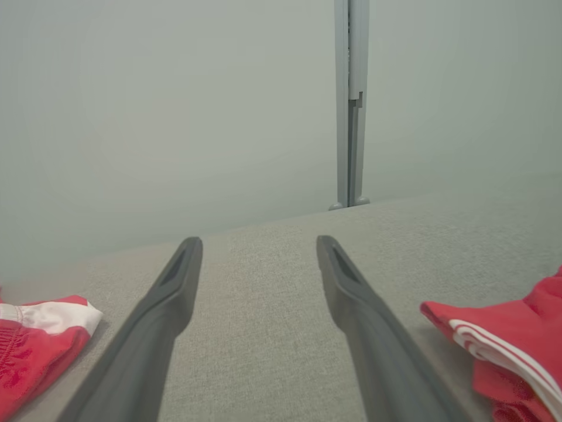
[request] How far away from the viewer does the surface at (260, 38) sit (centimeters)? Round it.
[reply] around 58 cm
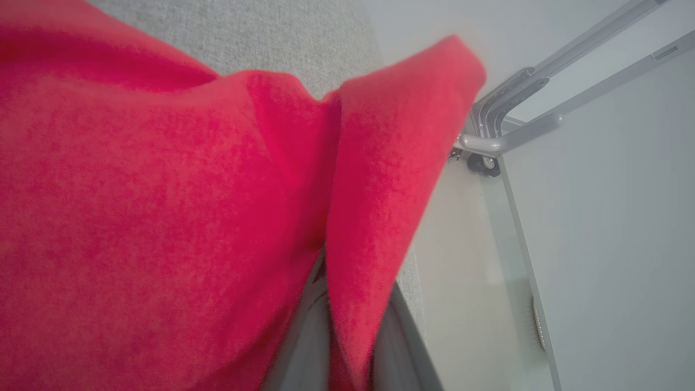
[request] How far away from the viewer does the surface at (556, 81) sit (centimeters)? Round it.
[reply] around 63 cm
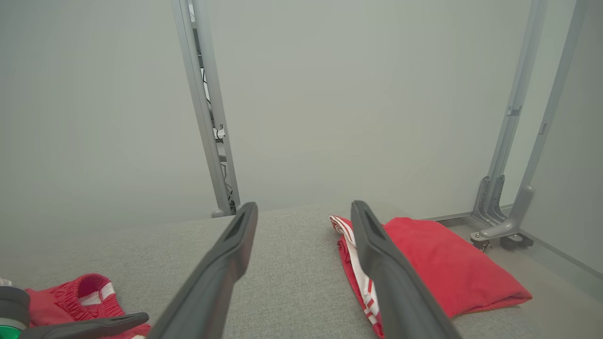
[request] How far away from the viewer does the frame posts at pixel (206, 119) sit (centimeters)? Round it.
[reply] around 65 cm
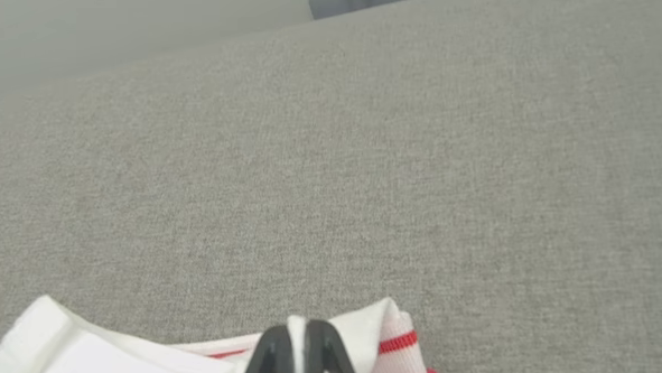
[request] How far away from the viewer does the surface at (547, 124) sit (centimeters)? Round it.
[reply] around 23 cm
